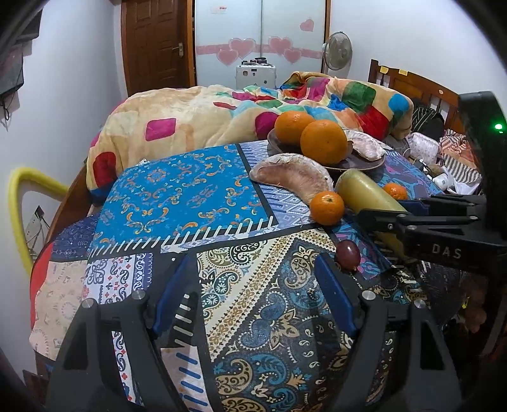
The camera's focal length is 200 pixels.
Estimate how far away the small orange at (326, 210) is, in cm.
18.3
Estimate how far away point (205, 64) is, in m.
1.556
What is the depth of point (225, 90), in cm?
85.1
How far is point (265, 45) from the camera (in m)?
1.531
